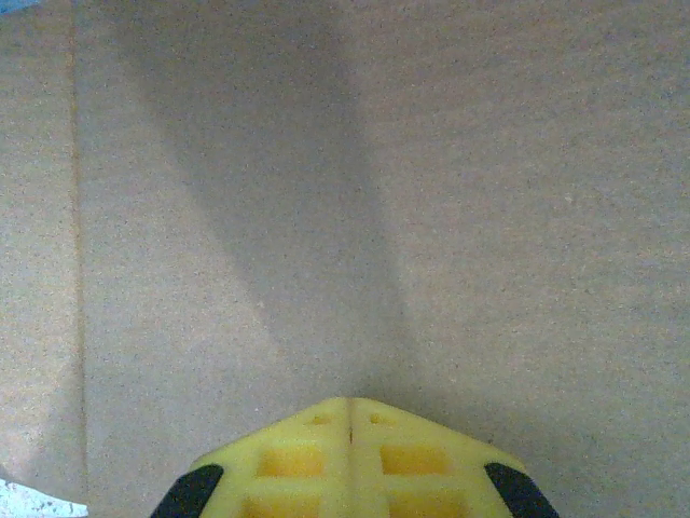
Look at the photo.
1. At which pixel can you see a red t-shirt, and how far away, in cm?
not in view
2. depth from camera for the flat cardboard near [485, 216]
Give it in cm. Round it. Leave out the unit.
9
